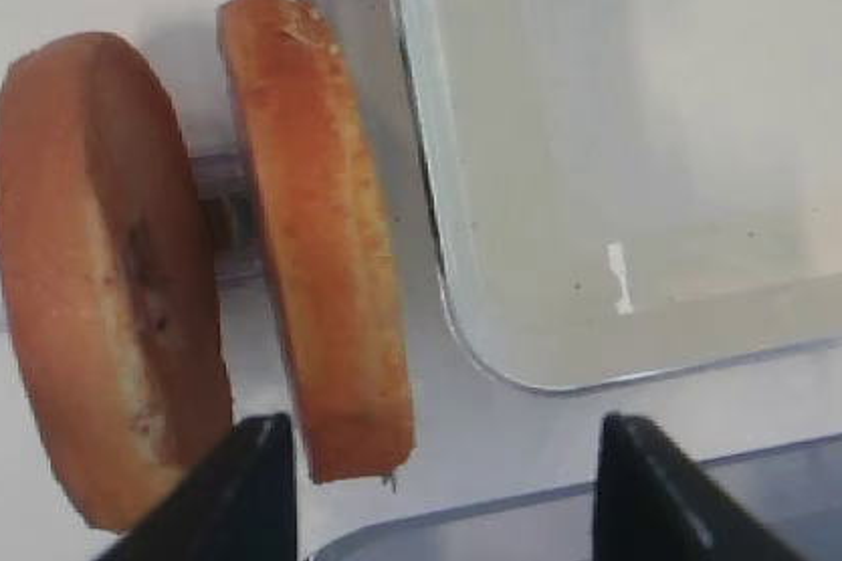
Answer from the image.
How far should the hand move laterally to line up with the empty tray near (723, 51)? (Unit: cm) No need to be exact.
7 centimetres to the right.
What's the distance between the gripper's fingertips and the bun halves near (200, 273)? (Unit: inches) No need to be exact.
That's about 4 inches.
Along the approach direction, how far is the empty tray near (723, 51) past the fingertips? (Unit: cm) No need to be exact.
Something like 15 centimetres.
